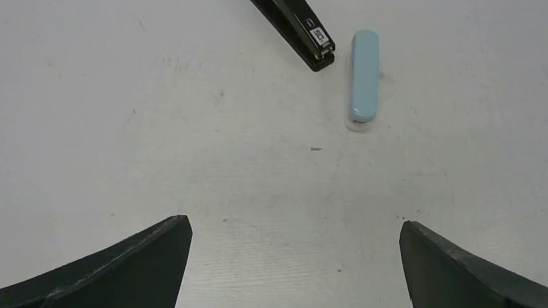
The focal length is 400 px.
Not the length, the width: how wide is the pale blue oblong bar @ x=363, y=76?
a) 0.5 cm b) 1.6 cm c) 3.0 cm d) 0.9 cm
c) 3.0 cm
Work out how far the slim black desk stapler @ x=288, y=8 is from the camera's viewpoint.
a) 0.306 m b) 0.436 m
b) 0.436 m
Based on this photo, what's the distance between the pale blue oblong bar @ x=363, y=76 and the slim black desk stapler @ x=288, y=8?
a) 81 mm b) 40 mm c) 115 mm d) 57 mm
c) 115 mm
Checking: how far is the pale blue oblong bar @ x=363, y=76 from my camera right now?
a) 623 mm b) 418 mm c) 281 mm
b) 418 mm
